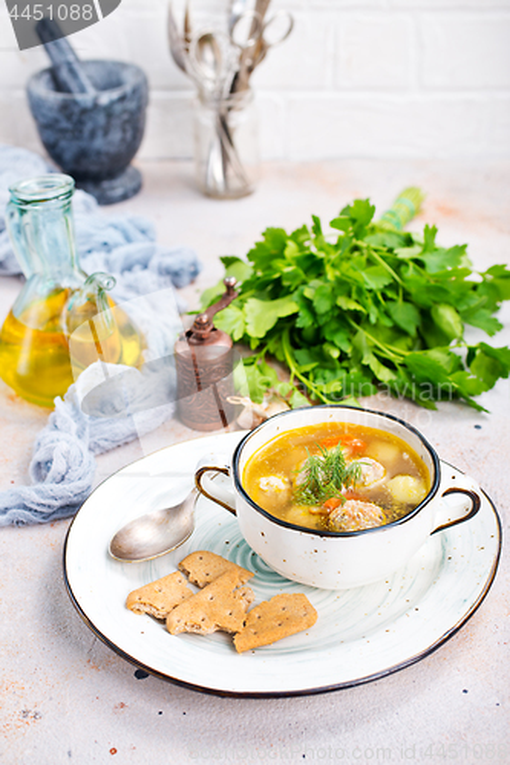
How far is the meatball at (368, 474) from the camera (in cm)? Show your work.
Opposite edges: (356, 479), (384, 479)
Physical span across the view ≈ 2.5 cm
Span in the image = 384 - 356 = 28 px
Focal length ≈ 670 px
Distance = focal length · physical span / span in the image = 670 · 2.5 / 28 = 59.8 cm
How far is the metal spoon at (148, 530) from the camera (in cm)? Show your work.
Opposite edges: (108, 551), (195, 506)
Physical span across the view ≈ 9.2 cm
Span in the image = √((195 - 108)² + (551 - 506)²) = 98 px
Distance = focal length · physical span / span in the image = 670 · 9.2 / 98 = 62.9 cm
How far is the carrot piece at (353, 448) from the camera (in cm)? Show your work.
Opposite edges: (343, 450), (365, 443)
Physical span across the view ≈ 2.2 cm
Span in the image = √((365 - 343)² + (450 - 443)²) = 23 px
Distance = focal length · physical span / span in the image = 670 · 2.2 / 23 = 64.1 cm
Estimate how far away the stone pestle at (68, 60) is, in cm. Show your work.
Opposite edges: (40, 19), (81, 93)
Physical span across the view ≈ 17.1 cm
Span in the image = √((81 - 40)² + (93 - 19)²) = 85 px
Distance = focal length · physical span / span in the image = 670 · 17.1 / 85 = 134.8 cm
